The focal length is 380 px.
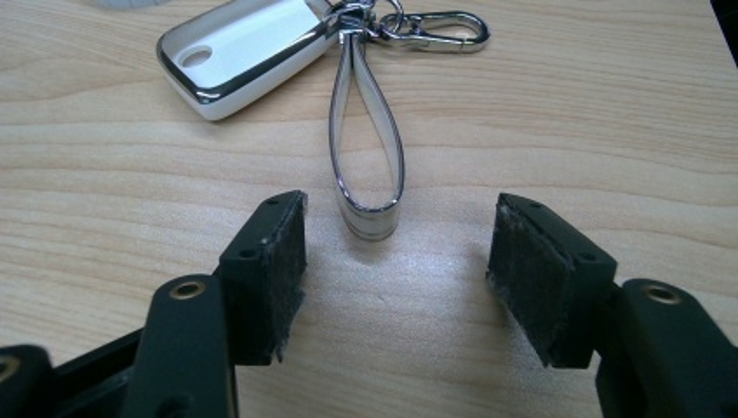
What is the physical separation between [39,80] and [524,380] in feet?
0.642

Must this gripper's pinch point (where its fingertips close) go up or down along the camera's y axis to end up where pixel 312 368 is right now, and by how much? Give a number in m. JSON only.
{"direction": "down", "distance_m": 0.034}

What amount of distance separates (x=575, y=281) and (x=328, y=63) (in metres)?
0.122

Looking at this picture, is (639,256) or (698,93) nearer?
(639,256)

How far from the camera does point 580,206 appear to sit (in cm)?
11.9

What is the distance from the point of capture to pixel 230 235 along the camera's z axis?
11.3 cm

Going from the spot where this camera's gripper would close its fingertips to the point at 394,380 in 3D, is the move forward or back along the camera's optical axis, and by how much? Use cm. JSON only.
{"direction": "back", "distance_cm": 1.9}

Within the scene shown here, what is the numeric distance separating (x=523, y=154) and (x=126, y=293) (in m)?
0.129

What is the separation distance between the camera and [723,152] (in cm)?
13.0

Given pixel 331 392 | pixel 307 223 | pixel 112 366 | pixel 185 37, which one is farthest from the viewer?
pixel 185 37

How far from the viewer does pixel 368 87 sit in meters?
0.138

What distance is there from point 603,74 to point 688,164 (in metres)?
0.047

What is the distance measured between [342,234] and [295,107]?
0.055m

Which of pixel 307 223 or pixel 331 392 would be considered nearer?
pixel 331 392

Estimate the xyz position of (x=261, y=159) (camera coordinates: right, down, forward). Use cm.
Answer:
(-3.6, -1.6, 12.7)

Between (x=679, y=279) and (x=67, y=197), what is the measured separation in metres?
0.186

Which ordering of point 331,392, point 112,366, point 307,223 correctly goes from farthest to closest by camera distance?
1. point 307,223
2. point 331,392
3. point 112,366

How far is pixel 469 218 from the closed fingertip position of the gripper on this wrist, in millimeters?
23

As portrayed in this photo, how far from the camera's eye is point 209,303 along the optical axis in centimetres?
6.0

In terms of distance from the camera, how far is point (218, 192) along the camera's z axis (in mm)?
120

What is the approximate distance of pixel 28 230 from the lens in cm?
11.3

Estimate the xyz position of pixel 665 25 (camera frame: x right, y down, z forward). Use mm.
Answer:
(130, -80, 165)

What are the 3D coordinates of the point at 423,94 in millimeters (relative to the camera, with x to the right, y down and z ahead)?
(21, -43, 142)

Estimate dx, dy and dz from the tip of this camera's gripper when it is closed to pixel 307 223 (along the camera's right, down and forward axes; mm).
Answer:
(-27, -2, 2)

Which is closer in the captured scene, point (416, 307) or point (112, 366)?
point (112, 366)

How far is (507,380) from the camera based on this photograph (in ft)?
0.308

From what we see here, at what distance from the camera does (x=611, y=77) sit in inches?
5.82
